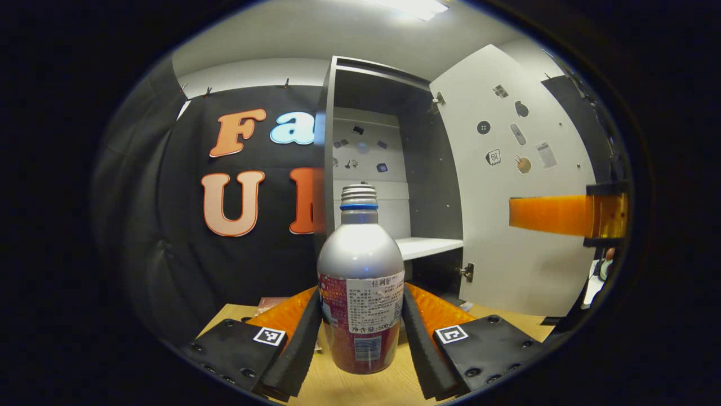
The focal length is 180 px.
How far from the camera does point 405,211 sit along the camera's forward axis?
675 millimetres

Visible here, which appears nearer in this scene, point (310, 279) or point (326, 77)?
point (326, 77)

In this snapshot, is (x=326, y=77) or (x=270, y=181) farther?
(x=270, y=181)

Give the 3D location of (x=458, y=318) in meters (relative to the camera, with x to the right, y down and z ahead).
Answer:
(0.058, 0.074, 0.074)

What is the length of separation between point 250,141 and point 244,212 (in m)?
0.39

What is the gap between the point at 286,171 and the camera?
71.9cm

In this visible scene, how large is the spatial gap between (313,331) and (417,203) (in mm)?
605

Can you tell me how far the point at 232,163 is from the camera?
0.65m

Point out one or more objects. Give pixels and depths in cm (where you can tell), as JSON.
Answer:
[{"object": "bottle", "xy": [360, 293], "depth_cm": 9.5}, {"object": "wooden table", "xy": [366, 389]}]

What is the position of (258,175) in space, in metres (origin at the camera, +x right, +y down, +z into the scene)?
(-0.431, -0.147, 0.678)

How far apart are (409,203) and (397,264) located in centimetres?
60.0

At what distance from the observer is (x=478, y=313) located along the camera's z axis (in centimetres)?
41.8

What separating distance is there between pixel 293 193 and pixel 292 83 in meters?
0.83

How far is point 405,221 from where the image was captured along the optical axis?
2.203 ft

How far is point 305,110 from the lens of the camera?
816 mm

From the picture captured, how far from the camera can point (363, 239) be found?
0.361 ft

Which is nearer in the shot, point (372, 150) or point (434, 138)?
point (434, 138)

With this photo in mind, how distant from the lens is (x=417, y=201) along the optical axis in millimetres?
632
